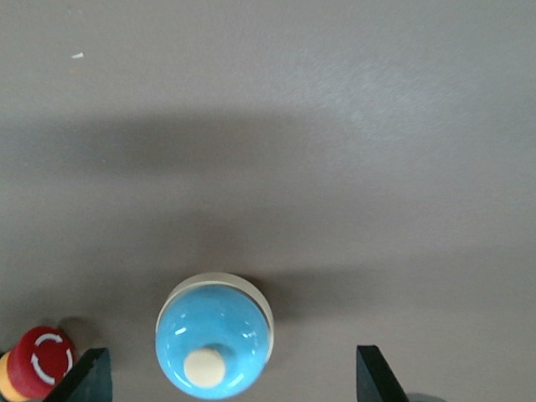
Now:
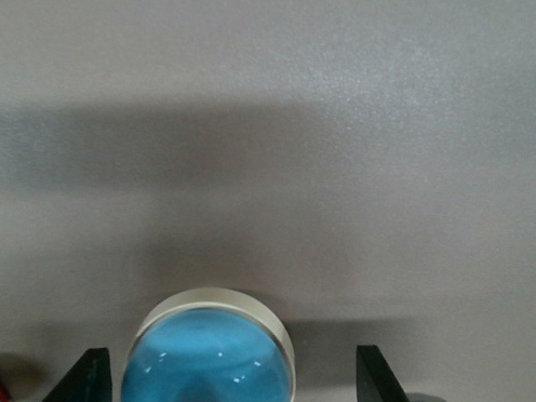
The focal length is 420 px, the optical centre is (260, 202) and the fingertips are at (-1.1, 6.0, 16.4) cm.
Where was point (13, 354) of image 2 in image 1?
[77, 317]
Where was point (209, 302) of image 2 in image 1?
[214, 279]
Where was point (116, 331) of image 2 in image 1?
[150, 299]
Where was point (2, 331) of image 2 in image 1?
[69, 301]
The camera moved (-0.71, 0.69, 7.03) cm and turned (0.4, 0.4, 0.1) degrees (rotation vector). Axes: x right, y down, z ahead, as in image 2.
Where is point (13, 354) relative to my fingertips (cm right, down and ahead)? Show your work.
Same point in image 1: (77, 317)
Lens distortion: small
Without the rotation = (77, 317) rotated by (-0.4, -0.4, -0.1) degrees = (73, 321)
Shift in x = 73 − 13 = 60 px
Pixels from centre = 73 − 260 = -187 px
Depth = (focal length × move right − pixels from centre × move ahead) / shift = (420 × (-0.71) − (-187) × 7.03) / 60 = (-298.2 − (-1314.61)) / 60 = 1016.41 / 60 = 16.9 cm
Right of the camera ≈ -10.1 cm
Down from the camera ≈ 6.2 cm
From the fingertips = (right, down, depth) − fingertips = (-10.1, 6.2, 16.9) − (-1.1, 6.0, 16.4) = (-9.0, 0.2, 0.5) cm
If I closed now, would that point be between the fingertips? no
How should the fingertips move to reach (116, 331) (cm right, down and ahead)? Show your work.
Same point in image 1: (150, 299)
Lens distortion: small
Without the rotation = (150, 299) rotated by (-0.4, -0.4, -0.1) degrees = (147, 302)
Shift in x = 147 − 116 = 31 px
Pixels from centre = 147 − 260 = -113 px
Depth = (focal length × move right − pixels from centre × move ahead) / shift = (420 × (-0.71) − (-113) × 7.03) / 31 = (-298.2 − (-794.39)) / 31 = 496.19 / 31 = 16.0 cm
Right of the camera = (x − centre x) × depth / focal length = (116 − 260) × 16.0 / 420 = -5.5 cm
Down from the camera = (y − centre y) × depth / focal length = (331 − 202) × 16.0 / 420 = 4.9 cm
From the fingertips = (right, down, depth) − fingertips = (-5.5, 4.9, 16.0) − (-1.1, 6.0, 16.4) = (-4.4, -1.1, -0.4) cm
If I closed now, would that point be between the fingertips? maybe
